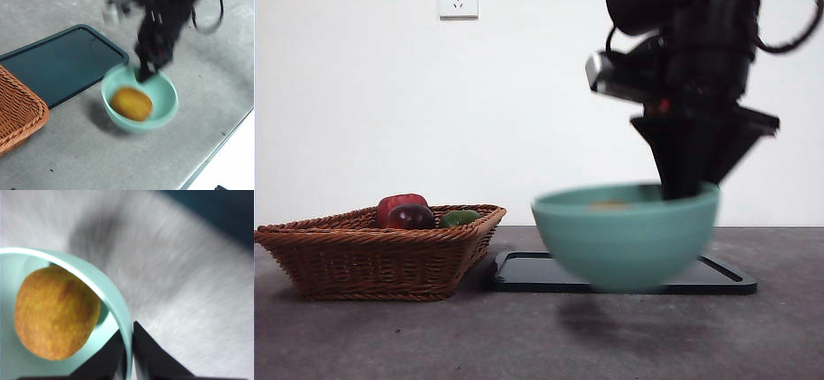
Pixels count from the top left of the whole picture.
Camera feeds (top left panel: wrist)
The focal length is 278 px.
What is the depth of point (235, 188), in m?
0.451
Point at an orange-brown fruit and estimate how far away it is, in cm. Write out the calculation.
Location: (131, 103)
Edge pixels: (113, 95), (151, 112)
Span in the image = sqrt((151 - 113)^2 + (112 - 95)^2) = 42 px
Actual span ≈ 7.0 cm
Depth = focal length * actual span / span in the image = 278 * 7.0 / 42 = 46.3 cm
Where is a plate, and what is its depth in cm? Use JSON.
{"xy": [64, 61], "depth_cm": 57.4}
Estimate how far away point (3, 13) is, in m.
0.648
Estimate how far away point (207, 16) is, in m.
0.801
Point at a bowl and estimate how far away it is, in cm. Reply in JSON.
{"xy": [168, 97], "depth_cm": 47.8}
